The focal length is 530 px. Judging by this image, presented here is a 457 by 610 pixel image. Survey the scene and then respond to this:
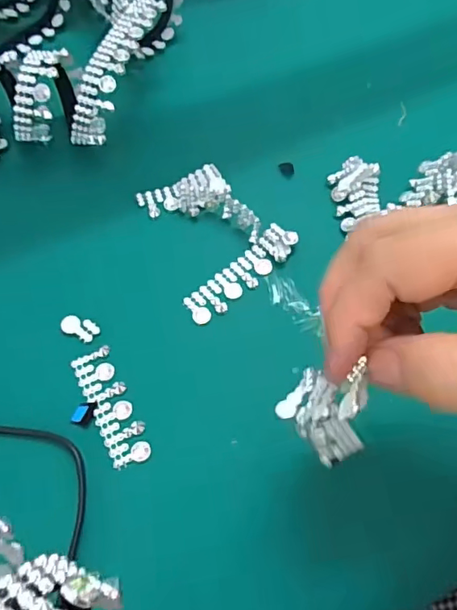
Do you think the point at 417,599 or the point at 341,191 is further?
the point at 341,191

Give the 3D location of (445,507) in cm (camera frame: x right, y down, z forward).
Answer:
(11.5, 10.8, 27.7)

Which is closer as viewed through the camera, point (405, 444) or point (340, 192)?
point (405, 444)

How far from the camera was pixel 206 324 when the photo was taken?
29.9 cm

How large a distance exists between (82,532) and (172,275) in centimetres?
14.4

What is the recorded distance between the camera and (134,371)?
0.936 ft

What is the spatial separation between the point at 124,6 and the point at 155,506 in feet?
0.995

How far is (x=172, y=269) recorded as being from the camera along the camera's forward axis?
0.315 meters

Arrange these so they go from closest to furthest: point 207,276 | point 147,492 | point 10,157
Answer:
point 147,492 < point 207,276 < point 10,157

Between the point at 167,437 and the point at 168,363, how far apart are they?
39 mm

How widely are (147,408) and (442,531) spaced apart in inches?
6.67

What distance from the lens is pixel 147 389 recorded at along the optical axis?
0.924 feet

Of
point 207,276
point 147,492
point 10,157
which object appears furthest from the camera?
point 10,157

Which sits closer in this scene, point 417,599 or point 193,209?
point 417,599

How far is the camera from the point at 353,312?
158mm

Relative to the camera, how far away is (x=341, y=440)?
0.778 feet

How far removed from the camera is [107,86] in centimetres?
31.1

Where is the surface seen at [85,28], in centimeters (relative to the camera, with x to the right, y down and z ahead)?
(-10.8, -20.8, 40.5)

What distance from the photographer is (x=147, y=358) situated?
289 millimetres

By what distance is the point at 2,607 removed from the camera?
120mm

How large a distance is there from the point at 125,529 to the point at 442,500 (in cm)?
16.5

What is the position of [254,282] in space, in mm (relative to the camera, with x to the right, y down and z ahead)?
(15, -13, 310)
